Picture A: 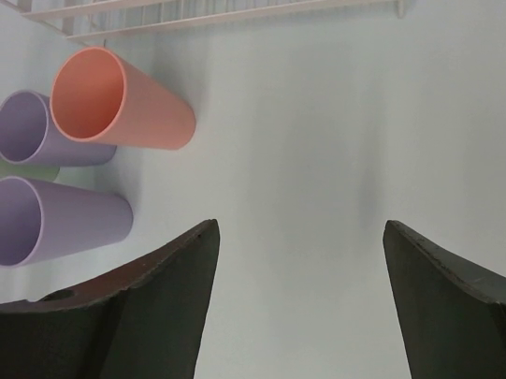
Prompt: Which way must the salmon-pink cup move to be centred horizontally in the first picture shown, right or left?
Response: Right.

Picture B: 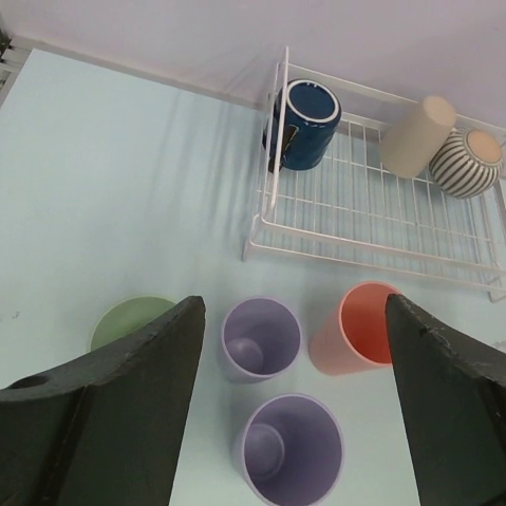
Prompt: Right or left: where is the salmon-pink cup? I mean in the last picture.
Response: Right.

